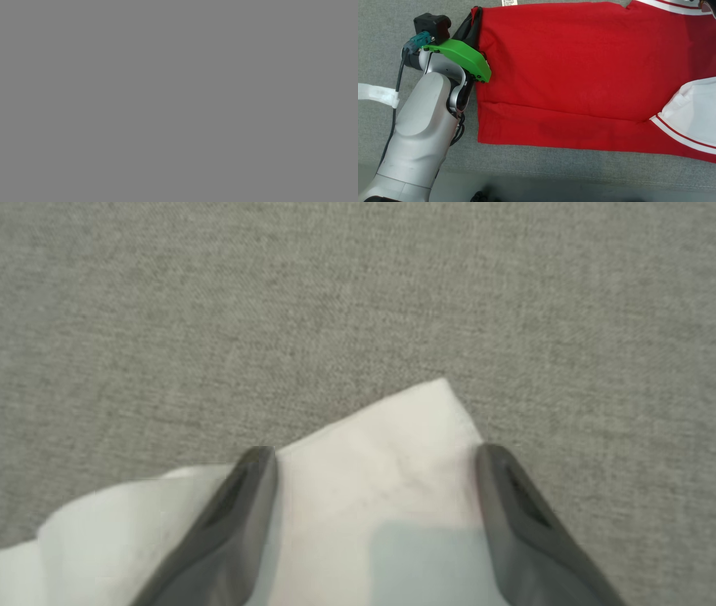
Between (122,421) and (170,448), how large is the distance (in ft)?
0.044

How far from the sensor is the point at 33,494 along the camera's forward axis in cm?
10.6

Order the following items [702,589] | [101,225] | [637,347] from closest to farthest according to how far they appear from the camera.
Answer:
[702,589]
[637,347]
[101,225]

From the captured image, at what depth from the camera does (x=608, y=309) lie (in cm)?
11.8

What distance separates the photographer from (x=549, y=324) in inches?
4.61

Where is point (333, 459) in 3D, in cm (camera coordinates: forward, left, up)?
(10.4, 0.5, -1.2)

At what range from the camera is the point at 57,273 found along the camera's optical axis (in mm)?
128

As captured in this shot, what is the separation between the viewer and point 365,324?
11.9 cm

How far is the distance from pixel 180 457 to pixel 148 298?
0.043 meters

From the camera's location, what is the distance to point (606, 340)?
0.115 metres

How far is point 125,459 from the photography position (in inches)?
4.25

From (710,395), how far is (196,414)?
0.113m

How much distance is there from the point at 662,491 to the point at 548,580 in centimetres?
4.4

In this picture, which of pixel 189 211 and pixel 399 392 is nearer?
pixel 399 392

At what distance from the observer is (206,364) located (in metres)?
0.116

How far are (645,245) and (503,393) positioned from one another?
57mm

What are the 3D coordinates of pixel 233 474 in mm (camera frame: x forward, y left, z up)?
(96, 24, -14)

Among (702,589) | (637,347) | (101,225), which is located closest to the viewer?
(702,589)

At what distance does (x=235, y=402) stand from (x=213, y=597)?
0.049 meters

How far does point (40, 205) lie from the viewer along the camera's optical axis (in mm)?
138

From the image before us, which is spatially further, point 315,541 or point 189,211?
point 189,211

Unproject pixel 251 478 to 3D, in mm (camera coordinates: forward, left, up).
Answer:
(94, 20, -14)
